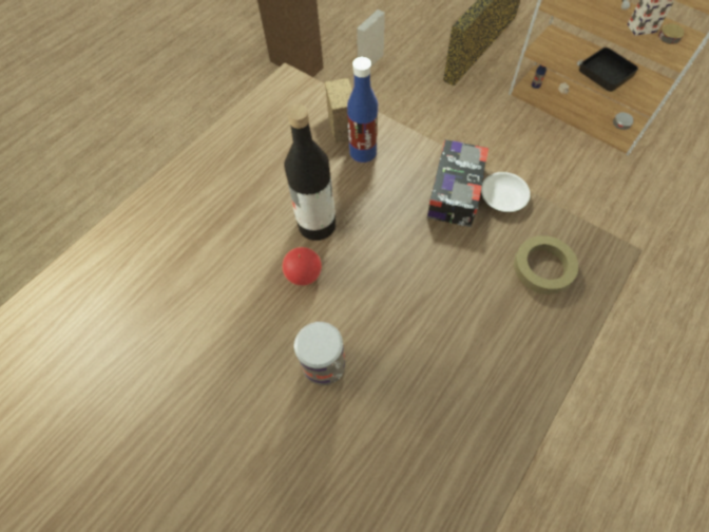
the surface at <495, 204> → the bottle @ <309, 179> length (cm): 40.7
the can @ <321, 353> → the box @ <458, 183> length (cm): 43.7
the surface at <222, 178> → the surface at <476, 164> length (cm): 52.8
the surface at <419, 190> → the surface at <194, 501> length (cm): 69.2
